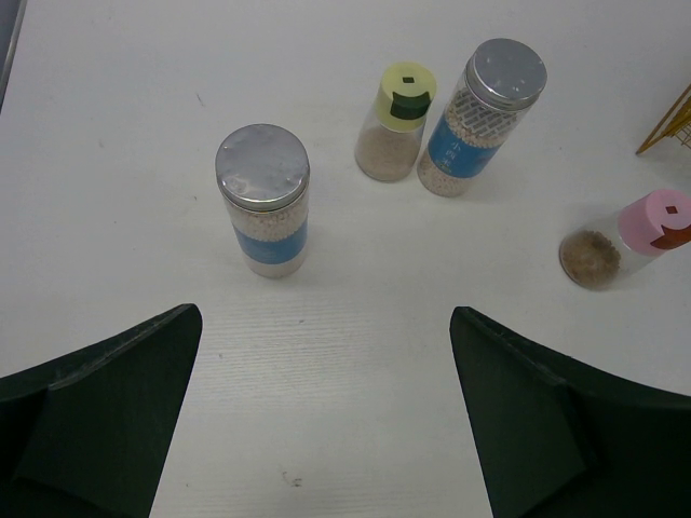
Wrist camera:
Operator: Give an estimate of the distance between the silver-lidded jar at (262, 164) and the bottle at (615, 245). Roughly is fine.
Robot: Roughly 12 in
Operator: Edge to edge, how wide is the silver-lidded jar at (262, 164)? Roughly is fine.
Robot: Roughly 2 in
Operator: Pick the farther one: the silver-lidded jar at (262, 164) or the bottle at (615, 245).
Robot: The bottle
